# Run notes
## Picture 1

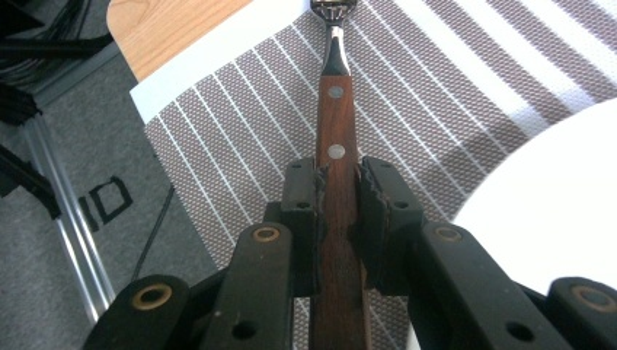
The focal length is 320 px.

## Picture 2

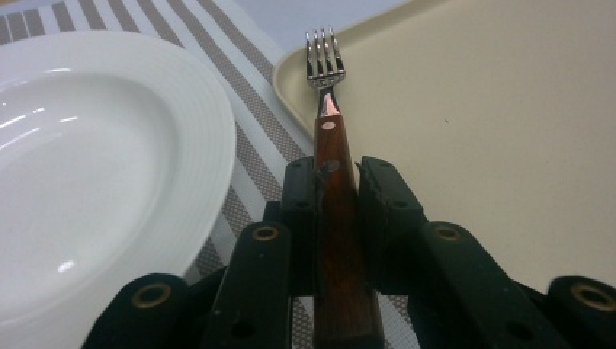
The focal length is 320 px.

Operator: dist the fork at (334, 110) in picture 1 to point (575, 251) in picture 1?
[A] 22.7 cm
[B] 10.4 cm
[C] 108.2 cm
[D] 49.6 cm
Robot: [B] 10.4 cm
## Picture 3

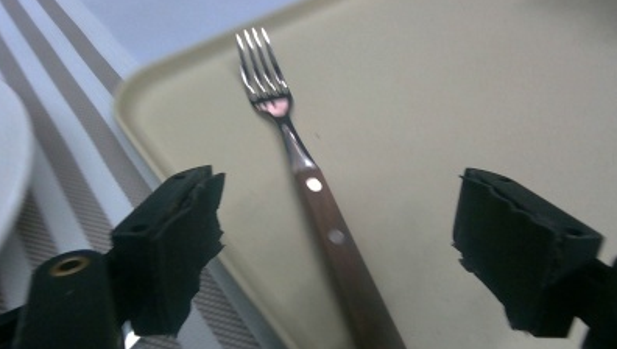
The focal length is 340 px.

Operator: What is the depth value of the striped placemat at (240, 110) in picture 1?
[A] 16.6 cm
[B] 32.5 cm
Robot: [A] 16.6 cm
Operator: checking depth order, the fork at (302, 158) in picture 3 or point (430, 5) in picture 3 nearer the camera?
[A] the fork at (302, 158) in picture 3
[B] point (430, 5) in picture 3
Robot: [A] the fork at (302, 158) in picture 3
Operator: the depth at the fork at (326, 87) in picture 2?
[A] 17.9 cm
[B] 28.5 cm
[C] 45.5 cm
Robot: [A] 17.9 cm
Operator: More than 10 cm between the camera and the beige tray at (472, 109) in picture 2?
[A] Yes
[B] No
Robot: [A] Yes
